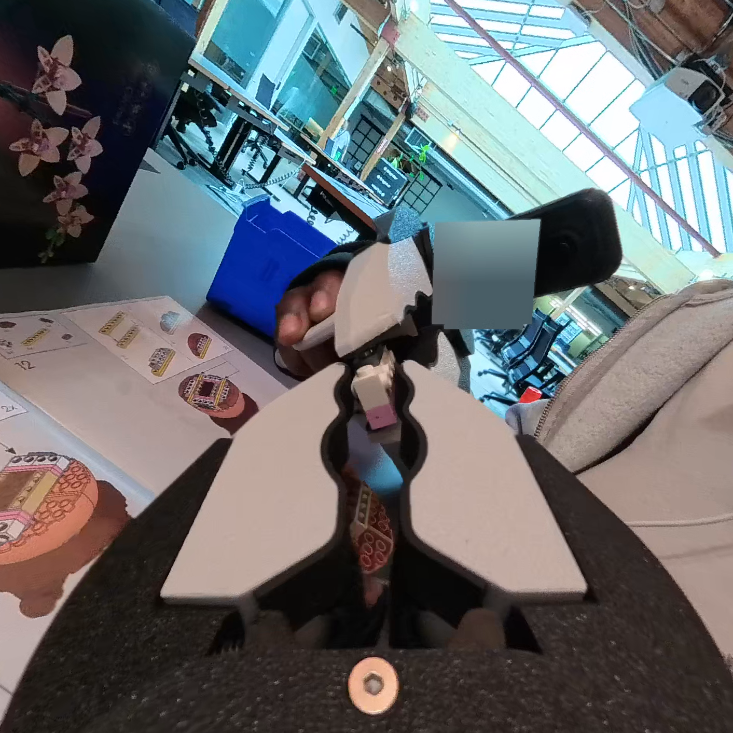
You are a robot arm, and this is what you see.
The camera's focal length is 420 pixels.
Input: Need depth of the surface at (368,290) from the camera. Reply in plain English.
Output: I'd say 0.137 metres.
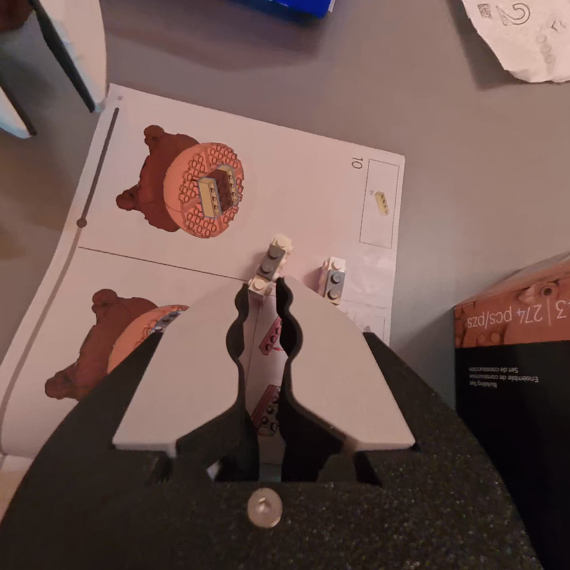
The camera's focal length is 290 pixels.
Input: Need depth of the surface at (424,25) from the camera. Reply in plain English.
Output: I'd say 0.227 metres.
